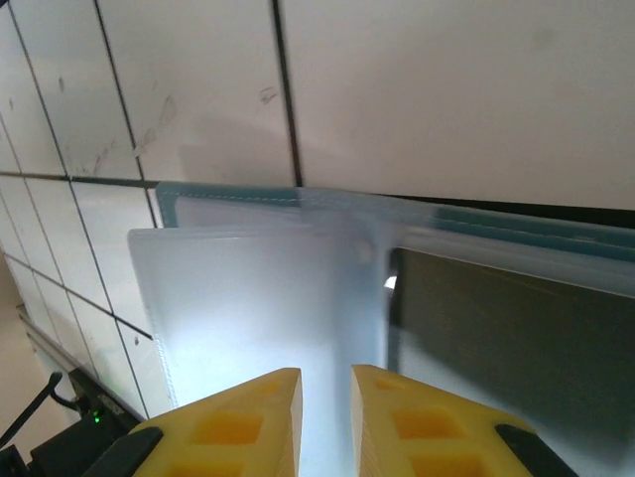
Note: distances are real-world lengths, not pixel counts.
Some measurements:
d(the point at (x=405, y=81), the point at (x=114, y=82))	141 millimetres
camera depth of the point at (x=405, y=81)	88 millimetres
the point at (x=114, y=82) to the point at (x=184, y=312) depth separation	35 millimetres
